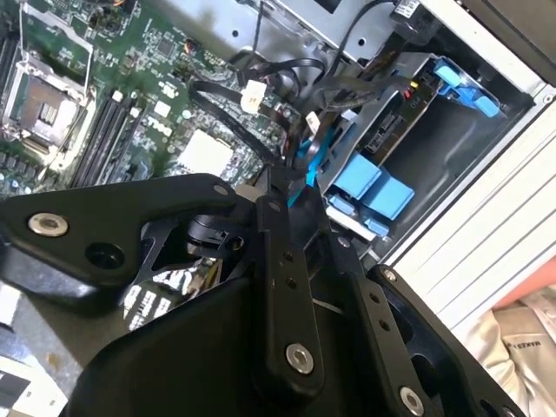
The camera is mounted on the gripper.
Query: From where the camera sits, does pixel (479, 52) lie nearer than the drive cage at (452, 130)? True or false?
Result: true
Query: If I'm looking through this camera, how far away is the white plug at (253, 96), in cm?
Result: approximately 23.8 cm
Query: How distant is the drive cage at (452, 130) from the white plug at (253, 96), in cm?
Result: approximately 15.8 cm
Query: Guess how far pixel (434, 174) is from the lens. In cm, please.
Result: approximately 25.9 cm
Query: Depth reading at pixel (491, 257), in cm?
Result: approximately 44.7 cm
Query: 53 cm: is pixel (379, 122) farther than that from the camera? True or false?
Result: false
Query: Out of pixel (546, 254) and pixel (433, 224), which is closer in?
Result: pixel (433, 224)
